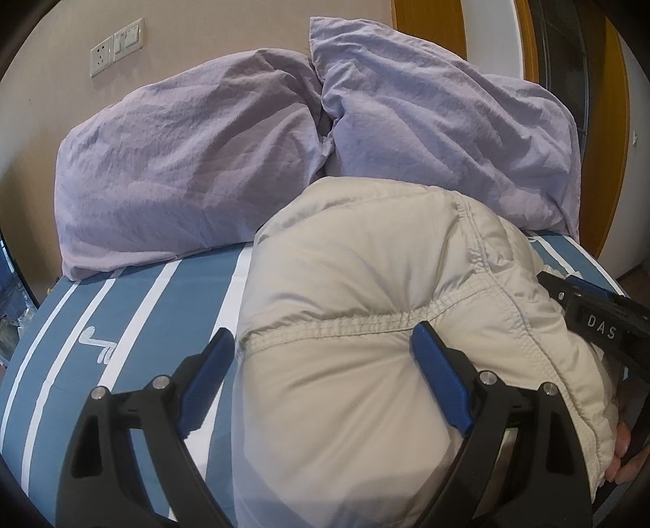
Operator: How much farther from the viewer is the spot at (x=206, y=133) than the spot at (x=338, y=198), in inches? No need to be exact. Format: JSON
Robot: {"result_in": 5}
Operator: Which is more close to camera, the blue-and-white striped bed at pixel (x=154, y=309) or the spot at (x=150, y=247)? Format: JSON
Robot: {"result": "blue-and-white striped bed at pixel (x=154, y=309)"}
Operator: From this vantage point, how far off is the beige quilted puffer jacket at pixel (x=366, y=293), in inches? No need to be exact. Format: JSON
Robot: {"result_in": 5}
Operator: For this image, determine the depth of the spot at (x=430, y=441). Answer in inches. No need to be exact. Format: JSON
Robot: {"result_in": 3}
